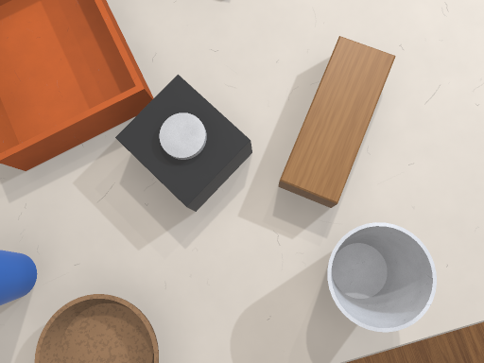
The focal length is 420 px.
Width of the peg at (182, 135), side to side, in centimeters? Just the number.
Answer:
4.3
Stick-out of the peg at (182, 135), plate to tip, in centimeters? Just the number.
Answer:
0.8
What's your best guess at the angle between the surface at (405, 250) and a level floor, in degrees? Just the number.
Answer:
81
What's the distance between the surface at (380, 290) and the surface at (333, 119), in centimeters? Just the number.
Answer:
17.2
